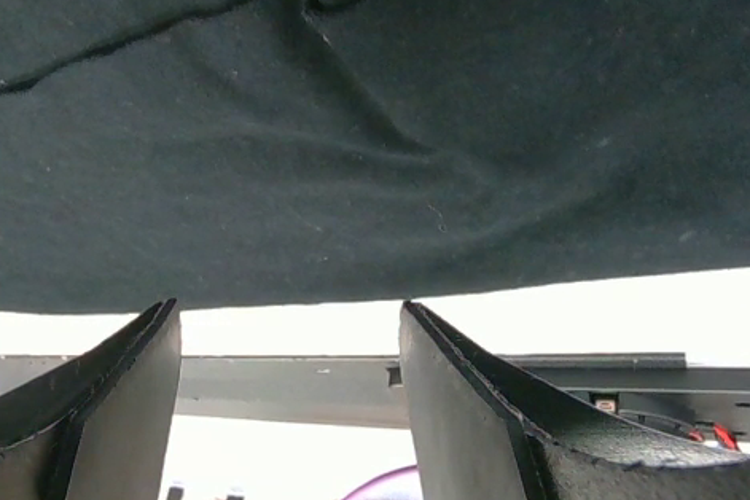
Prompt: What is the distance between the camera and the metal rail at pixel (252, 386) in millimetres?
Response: Approximately 389 millimeters.

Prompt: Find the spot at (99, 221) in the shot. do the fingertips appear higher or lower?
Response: The fingertips are lower in the shot.

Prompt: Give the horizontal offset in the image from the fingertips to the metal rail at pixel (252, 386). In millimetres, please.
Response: 25 millimeters left.

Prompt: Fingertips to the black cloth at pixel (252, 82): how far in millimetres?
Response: Around 55 millimeters, I'd say.

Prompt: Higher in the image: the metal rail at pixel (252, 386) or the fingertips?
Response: In the image, the fingertips appear higher than the metal rail at pixel (252, 386).

